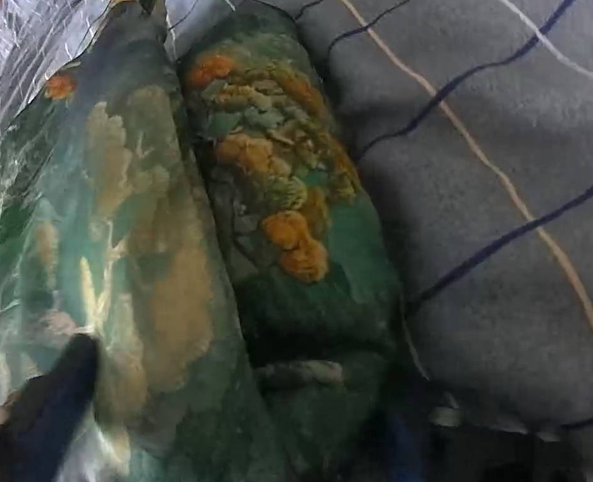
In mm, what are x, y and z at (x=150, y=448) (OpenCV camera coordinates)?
(-28, 43, 67)

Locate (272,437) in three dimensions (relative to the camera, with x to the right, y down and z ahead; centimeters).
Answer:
(-0.3, 3.8, 6.8)

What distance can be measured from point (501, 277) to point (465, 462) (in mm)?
47

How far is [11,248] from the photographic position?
0.452ft

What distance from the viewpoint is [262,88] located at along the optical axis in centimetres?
11.7

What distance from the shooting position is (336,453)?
0.08m

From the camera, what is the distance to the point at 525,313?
0.08 m

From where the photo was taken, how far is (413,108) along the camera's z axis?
11.9 cm

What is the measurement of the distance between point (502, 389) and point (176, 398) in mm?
74

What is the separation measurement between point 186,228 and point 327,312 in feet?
0.12

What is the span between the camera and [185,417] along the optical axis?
6.9 cm

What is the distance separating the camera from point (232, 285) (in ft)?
0.29

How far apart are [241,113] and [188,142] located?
0.77 inches

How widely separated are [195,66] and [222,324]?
10.5 centimetres

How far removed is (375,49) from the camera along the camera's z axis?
0.441 ft

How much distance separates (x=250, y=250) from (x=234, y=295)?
0.038 feet

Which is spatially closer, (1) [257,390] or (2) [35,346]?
(1) [257,390]

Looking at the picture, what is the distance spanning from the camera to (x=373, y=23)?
0.14 m

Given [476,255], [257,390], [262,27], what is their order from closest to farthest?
[257,390]
[476,255]
[262,27]

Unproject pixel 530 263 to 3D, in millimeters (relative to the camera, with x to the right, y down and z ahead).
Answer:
(60, 6, 85)

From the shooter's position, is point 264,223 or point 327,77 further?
point 327,77

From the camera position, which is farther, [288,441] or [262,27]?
[262,27]

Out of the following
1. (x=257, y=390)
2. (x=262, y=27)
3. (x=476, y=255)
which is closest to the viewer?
(x=257, y=390)
